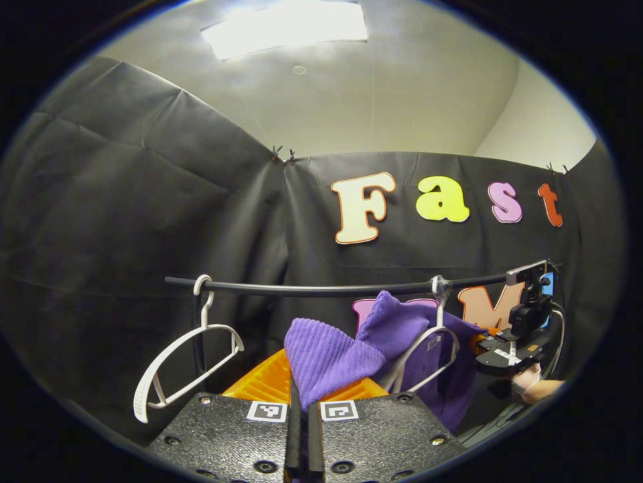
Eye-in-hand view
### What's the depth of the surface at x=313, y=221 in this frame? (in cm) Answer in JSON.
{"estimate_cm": 87.7}

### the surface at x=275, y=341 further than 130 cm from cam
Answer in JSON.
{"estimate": false}

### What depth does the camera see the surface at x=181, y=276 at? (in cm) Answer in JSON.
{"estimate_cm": 44.2}

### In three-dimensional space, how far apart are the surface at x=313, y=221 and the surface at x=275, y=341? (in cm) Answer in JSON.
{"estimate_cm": 56.5}

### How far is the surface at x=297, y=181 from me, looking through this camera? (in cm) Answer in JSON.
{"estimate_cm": 98.2}

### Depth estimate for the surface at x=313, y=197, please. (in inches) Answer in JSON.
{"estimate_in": 36.2}

